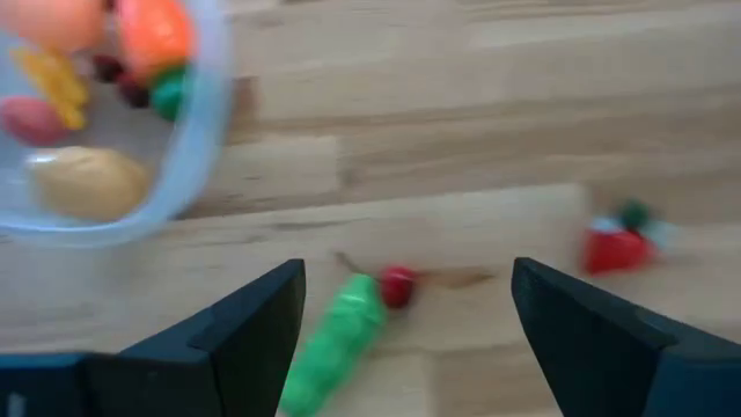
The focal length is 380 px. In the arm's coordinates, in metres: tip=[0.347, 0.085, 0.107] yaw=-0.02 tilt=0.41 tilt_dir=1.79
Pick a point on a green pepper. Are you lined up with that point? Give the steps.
Green pepper: at (337, 343)
Spot straight below the gripper: (410, 247)
Error right in the picture ≈ -0.038 m
Error up in the picture ≈ -0.049 m
Picture right, in the arm's axes = (cos(yaw), sin(yaw)) = (cos(-0.02), sin(-0.02)) = (1.000, -0.020)
Picture up, in the arm's axes = (-sin(yaw), cos(yaw)) = (0.020, 1.000)
Move = error right × picture right + error up × picture up = -0.038 × (1.000, -0.020) + (-0.049) × (0.020, 1.000) = (-0.039, -0.048) m
Target = tip + move = (0.347, 0.085) + (-0.039, -0.048) = (0.308, 0.037) m
Length of the move = √((-0.039)² + (-0.048)²) = 0.062 m
Lined up (within 0.02 m)? 0.062 ≥ 0.02, so no
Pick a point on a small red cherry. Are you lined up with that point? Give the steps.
Small red cherry: at (396, 285)
Spot straight below the gripper: (410, 247)
Error right in the picture ≈ -0.008 m
Error up in the picture ≈ -0.020 m
Picture right, in the arm's axes = (cos(yaw), sin(yaw)) = (cos(-0.02), sin(-0.02)) = (1.000, -0.020)
Picture up, in the arm's axes = (-sin(yaw), cos(yaw)) = (0.020, 1.000)
Move = error right × picture right + error up × picture up = -0.008 × (1.000, -0.020) + (-0.020) × (0.020, 1.000) = (-0.008, -0.020) m
Target = tip + move = (0.347, 0.085) + (-0.008, -0.020) = (0.339, 0.065) m
Length of the move = √((-0.008)² + (-0.020)²) = 0.022 m
Lined up (within 0.02 m)? 0.022 ≥ 0.02, so no
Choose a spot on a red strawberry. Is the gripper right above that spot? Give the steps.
Red strawberry: at (613, 246)
Spot straight below the gripper: (410, 247)
Error right in the picture ≈ 0.105 m
Error up in the picture ≈ 0.003 m
Picture right, in the arm's axes = (cos(yaw), sin(yaw)) = (cos(-0.02), sin(-0.02)) = (1.000, -0.020)
Picture up, in the arm's axes = (-sin(yaw), cos(yaw)) = (0.020, 1.000)
Move = error right × picture right + error up × picture up = 0.105 × (1.000, -0.020) + 0.003 × (0.020, 1.000) = (0.105, 0.001) m
Target = tip + move = (0.347, 0.085) + (0.105, 0.001) = (0.452, 0.086) m
Length of the move = √(0.105² + 0.001²) = 0.105 m
Lined up (within 0.02 m)? 0.105 ≥ 0.02, so no
